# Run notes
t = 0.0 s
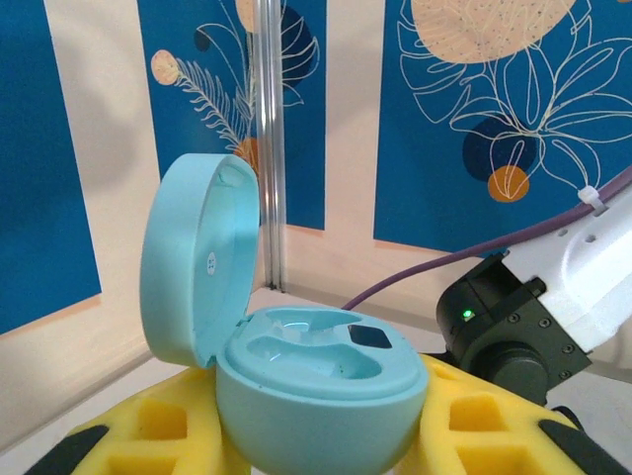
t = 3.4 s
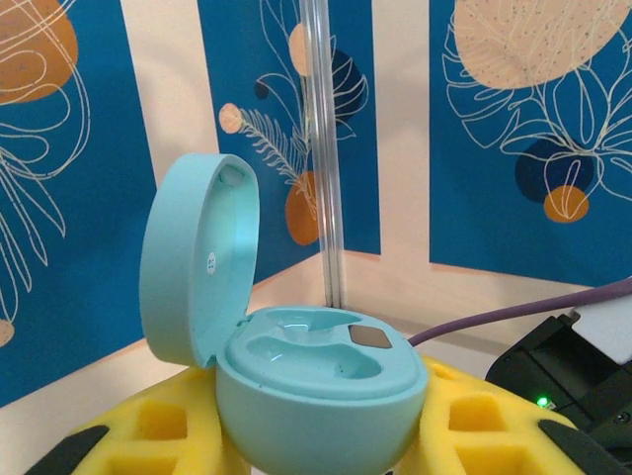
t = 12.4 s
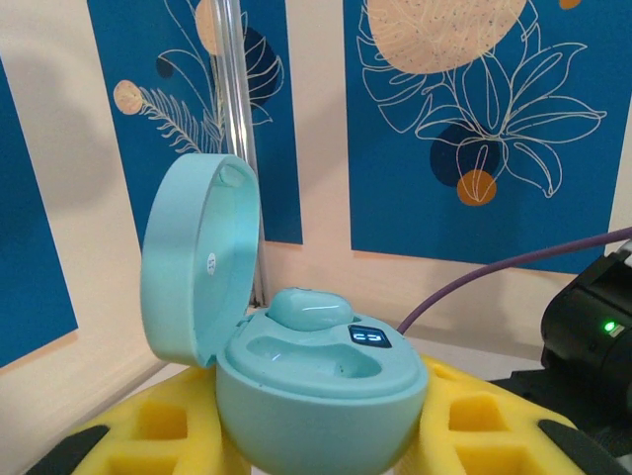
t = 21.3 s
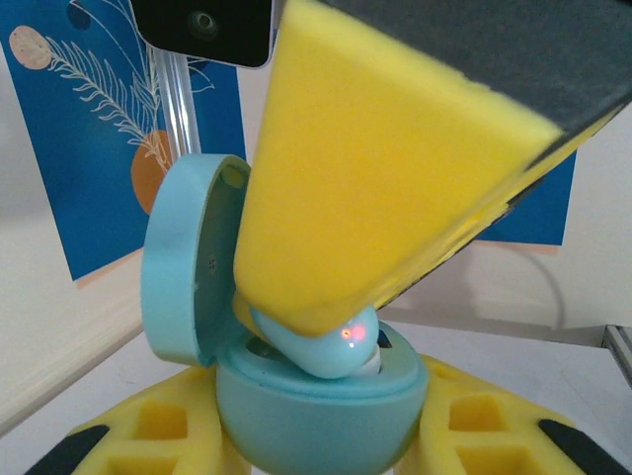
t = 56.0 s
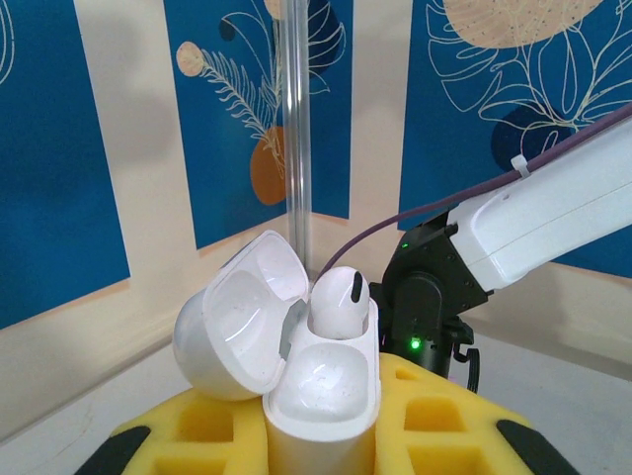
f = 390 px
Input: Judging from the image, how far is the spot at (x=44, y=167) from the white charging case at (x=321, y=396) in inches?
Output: 21.0 in.
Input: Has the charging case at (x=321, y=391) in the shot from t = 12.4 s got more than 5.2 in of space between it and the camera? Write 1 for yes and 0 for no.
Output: 0
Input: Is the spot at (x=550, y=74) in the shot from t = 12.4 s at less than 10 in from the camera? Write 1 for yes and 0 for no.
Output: 0
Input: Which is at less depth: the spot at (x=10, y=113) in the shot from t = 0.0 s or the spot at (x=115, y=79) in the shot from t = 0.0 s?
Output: The spot at (x=10, y=113) in the shot from t = 0.0 s.
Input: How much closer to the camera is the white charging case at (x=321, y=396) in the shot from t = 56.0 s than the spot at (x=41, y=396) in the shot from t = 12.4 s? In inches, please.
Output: 17.6 in.
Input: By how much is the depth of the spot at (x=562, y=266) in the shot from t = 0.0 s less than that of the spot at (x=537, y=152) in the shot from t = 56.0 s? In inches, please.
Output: 15.0 in.
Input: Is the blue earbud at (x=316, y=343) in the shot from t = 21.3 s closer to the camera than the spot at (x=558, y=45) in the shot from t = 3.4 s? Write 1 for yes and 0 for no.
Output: 1
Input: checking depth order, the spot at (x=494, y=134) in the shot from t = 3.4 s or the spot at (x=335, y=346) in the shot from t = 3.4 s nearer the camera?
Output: The spot at (x=335, y=346) in the shot from t = 3.4 s.
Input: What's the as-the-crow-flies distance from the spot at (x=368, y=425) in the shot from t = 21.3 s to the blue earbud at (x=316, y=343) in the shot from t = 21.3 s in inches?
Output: 0.5 in.
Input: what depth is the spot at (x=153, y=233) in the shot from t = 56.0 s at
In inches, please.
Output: 23.9 in.
